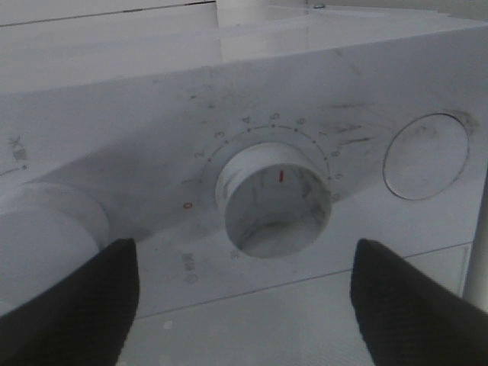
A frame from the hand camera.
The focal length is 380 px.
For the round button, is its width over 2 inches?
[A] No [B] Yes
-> [A]
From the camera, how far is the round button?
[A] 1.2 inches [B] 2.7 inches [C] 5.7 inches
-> [C]
